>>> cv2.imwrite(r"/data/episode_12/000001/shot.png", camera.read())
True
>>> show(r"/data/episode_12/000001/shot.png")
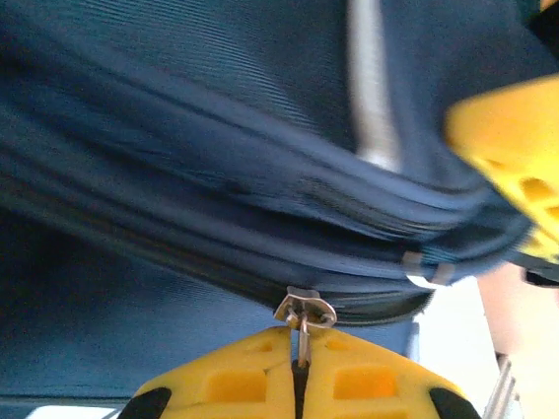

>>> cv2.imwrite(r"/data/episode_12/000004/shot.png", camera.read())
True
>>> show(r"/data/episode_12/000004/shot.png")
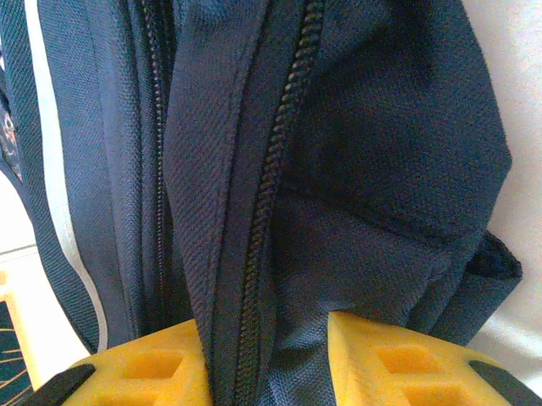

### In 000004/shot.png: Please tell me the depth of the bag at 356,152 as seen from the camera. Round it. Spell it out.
Eight centimetres

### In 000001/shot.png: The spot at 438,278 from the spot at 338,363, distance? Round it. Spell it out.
Four centimetres

